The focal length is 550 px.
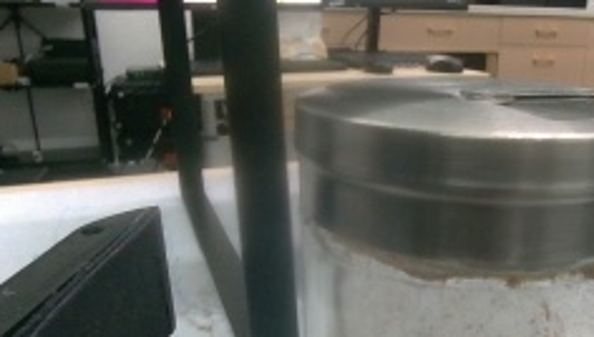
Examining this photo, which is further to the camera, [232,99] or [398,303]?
[232,99]

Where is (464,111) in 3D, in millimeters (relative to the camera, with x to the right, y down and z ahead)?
(20, -7, 62)

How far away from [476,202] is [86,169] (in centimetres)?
270.0

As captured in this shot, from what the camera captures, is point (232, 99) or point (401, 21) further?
point (401, 21)

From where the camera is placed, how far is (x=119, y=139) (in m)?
2.712

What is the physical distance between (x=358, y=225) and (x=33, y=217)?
0.317 meters

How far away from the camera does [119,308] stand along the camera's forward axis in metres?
0.081

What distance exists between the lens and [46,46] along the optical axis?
9.325 feet

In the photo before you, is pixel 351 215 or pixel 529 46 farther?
pixel 529 46

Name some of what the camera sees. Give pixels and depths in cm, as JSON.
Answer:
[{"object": "jar", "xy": [476, 292], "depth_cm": 5.8}]

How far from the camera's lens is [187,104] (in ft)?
1.130

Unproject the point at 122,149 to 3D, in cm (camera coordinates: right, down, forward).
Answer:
(-80.3, -8.5, 270.7)

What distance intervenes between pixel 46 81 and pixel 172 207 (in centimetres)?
259.9

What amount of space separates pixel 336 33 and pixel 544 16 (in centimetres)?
112.6

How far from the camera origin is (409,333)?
0.206ft

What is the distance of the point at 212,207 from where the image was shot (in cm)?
32.9

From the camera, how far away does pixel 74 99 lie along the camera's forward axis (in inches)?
117.17

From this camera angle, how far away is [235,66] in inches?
5.62
